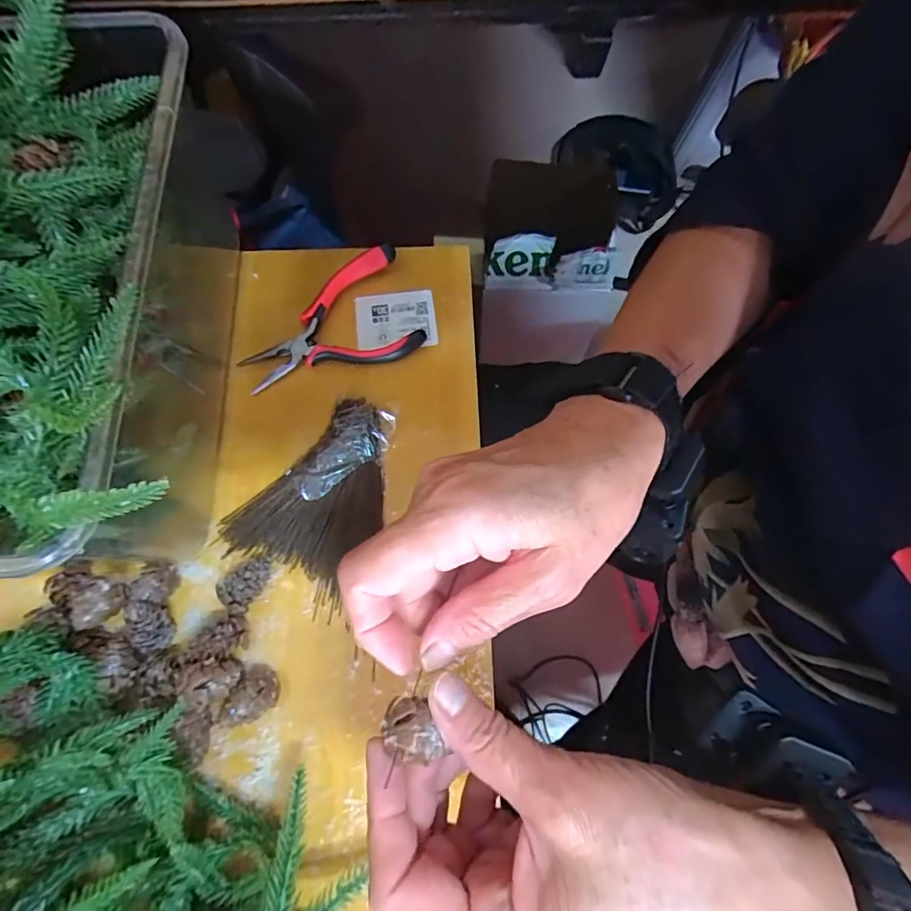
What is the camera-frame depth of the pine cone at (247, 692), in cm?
28.2
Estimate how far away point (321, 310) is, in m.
0.353
